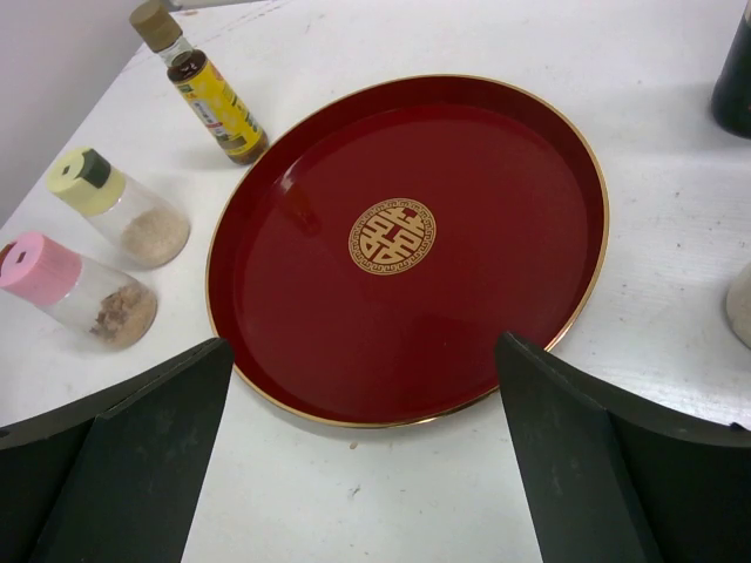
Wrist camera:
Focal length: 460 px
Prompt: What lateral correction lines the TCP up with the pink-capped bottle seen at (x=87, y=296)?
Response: Left by 216 mm

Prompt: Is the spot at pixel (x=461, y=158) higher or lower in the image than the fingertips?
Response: Higher

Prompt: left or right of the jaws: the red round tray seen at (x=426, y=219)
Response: Right

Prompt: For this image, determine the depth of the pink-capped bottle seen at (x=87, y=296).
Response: 350 mm

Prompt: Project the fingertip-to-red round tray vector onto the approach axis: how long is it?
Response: 186 mm

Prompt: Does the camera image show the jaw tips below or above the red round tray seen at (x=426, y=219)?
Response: Below

